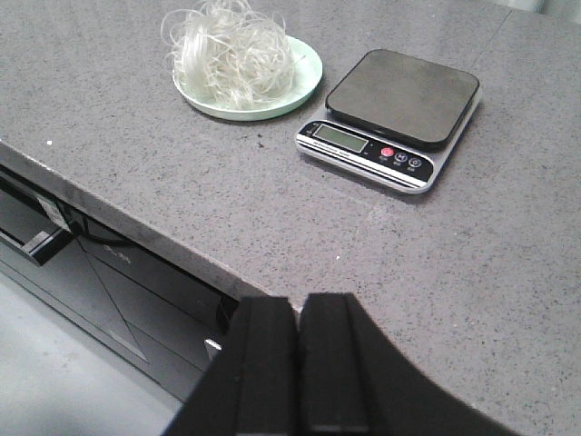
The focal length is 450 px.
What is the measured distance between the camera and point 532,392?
0.313 meters

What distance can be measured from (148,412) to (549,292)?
1.038 meters

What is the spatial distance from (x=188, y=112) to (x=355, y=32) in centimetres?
28.9

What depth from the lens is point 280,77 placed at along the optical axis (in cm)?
51.9

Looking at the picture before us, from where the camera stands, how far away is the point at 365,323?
98 millimetres

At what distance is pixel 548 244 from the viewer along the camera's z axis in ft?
1.307

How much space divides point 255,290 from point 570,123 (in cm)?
41.1

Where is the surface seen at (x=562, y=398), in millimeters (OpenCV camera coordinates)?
(190, 132, 310)

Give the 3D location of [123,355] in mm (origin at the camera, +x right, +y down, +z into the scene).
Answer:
(-408, 369, 1121)

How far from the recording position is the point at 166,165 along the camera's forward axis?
467 mm

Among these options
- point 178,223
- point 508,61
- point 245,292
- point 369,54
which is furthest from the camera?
point 508,61

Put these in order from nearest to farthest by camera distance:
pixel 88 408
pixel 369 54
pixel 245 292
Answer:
pixel 245 292 < pixel 369 54 < pixel 88 408

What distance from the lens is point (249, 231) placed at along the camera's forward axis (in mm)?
409

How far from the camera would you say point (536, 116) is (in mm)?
521

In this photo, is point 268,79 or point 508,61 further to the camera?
point 508,61

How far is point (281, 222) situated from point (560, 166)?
0.296 meters

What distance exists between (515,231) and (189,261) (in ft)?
0.976

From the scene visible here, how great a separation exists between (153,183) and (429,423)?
0.415m

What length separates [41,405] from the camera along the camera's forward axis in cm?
113.5

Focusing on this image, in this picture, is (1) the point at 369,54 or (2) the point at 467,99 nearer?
(2) the point at 467,99

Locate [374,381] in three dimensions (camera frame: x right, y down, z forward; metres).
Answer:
(0.015, 0.030, 0.078)

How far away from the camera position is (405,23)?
676 mm

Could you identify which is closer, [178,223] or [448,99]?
[178,223]
